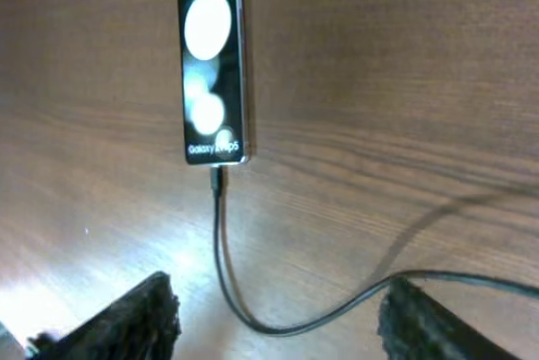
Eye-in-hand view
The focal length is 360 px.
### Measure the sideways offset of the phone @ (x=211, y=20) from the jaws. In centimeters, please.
left 6.1 centimetres

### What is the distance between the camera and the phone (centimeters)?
29.8 centimetres

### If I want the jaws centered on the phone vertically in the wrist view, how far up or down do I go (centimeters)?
up 5.7 centimetres

